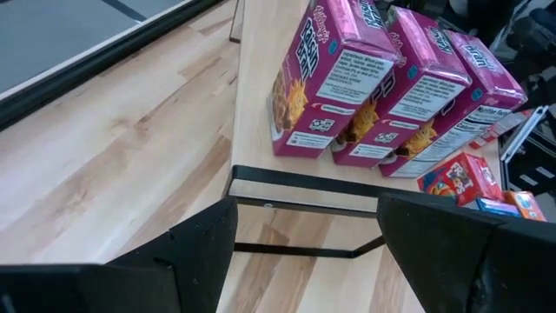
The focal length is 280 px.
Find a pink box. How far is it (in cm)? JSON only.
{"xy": [427, 79], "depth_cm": 18.2}
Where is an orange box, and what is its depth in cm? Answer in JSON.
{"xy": [518, 198], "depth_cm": 39.4}
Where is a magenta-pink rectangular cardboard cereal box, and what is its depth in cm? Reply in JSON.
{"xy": [340, 59], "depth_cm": 16.7}
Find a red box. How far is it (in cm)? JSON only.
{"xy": [462, 179], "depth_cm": 40.0}
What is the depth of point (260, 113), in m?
0.275
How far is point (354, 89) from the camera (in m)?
0.189
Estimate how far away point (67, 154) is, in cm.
32.7
